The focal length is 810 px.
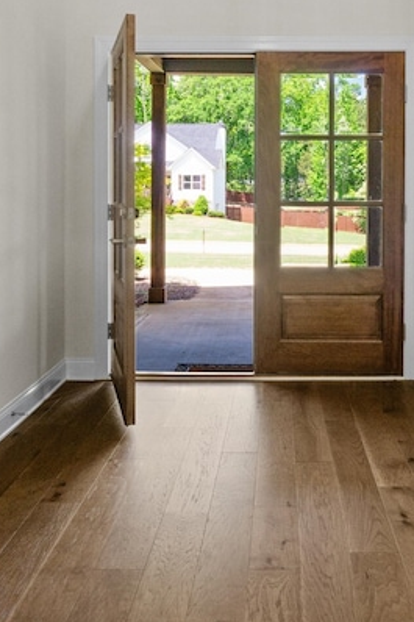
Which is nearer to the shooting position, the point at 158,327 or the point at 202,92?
the point at 158,327

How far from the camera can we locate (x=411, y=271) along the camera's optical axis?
4.64m

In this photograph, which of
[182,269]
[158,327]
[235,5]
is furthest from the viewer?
[182,269]

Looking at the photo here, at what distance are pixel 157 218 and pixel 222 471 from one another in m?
5.16

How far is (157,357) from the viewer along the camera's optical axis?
19.5 ft

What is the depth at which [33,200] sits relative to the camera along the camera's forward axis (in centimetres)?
416

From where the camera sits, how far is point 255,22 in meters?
4.48

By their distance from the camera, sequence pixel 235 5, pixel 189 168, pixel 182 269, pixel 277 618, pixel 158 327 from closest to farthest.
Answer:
pixel 277 618
pixel 235 5
pixel 158 327
pixel 182 269
pixel 189 168

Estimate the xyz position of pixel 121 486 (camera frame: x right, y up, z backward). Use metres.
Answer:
(-0.32, -0.65, -3.25)

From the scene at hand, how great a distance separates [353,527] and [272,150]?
2.45 metres

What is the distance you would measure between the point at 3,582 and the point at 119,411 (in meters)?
1.75

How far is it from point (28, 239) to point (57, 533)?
5.65ft

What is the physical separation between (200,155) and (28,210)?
8.17 metres

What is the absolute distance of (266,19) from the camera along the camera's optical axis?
4.47 meters

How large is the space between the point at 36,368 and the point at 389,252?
2.05 meters

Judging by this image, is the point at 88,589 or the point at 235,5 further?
the point at 235,5

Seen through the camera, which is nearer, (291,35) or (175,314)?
(291,35)

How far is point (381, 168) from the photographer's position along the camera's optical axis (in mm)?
4590

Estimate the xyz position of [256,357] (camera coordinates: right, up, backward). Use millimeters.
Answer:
(297, -252, -4848)

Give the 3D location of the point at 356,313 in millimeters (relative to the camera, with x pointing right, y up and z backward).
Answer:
(874, -2, -4747)

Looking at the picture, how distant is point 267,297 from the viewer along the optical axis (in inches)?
188

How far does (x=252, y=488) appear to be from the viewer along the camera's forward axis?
320 centimetres

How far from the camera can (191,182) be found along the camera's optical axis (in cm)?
1206
